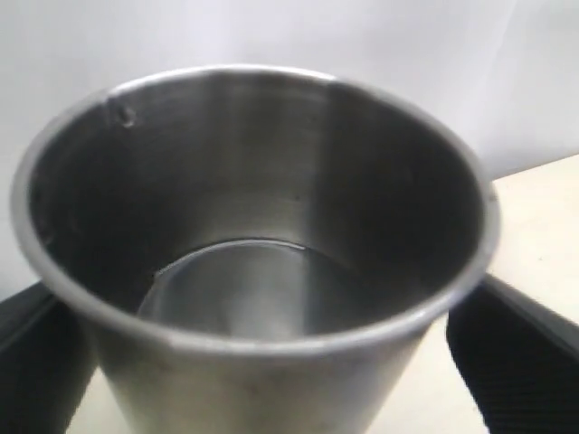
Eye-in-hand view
Input: need distance point (289, 61) to point (532, 242)
Give it in cm. Round it. Digits only.
Output: 20
Input: Compute the depth of point (575, 241) in camera coordinates. Give it in cm. Round it. Digits only.
Output: 30
Input: From this vantage point, how far off is point (568, 96) in cm? Round it. Digits only.
Output: 36
Input: is point (61, 14) further away than 11 centimetres from cam
True or false?
Output: True
Input: How much is the distance from point (575, 241) to point (300, 62) in cm? Round it. Digits only.
Output: 22
